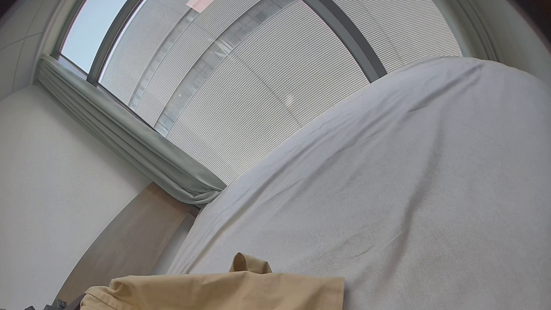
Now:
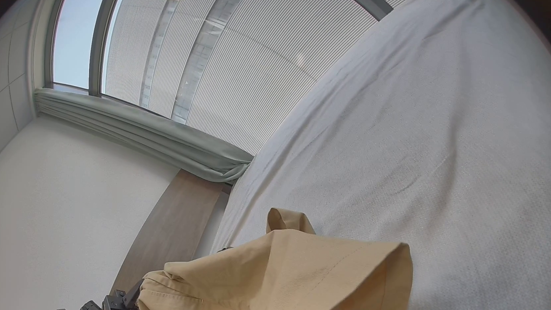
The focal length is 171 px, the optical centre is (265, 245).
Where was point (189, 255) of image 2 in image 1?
[144, 272]
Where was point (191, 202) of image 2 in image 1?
[155, 218]
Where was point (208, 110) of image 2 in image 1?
[193, 130]
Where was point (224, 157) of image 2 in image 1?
[198, 180]
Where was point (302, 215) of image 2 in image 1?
[265, 264]
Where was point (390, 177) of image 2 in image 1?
[349, 242]
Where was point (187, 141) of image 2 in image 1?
[165, 156]
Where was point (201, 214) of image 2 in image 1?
[164, 232]
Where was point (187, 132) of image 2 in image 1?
[168, 147]
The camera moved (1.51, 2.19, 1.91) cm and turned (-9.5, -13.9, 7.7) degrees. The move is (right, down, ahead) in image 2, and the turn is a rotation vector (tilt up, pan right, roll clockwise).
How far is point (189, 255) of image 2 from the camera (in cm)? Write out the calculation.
Same point in image 1: (144, 272)
Lens distortion: too large to triangulate
Depth ≈ 105.2 cm
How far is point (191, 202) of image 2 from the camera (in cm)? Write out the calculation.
Same point in image 1: (155, 218)
Lens distortion: too large to triangulate
Depth ≈ 119.9 cm
